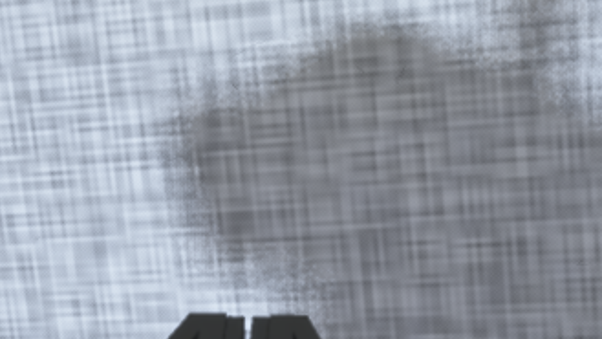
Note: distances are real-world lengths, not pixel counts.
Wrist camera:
the point at (476, 90)–the point at (491, 261) distance:
0.044 m
distance between the point at (381, 270) and the point at (32, 149):
0.103 m
the point at (32, 149) depth:
0.273 m
the point at (476, 90) depth (from camera):
0.244 m
the point at (491, 261) range from camera:
0.250 m
the point at (198, 255) distance from the point at (189, 32):
0.061 m
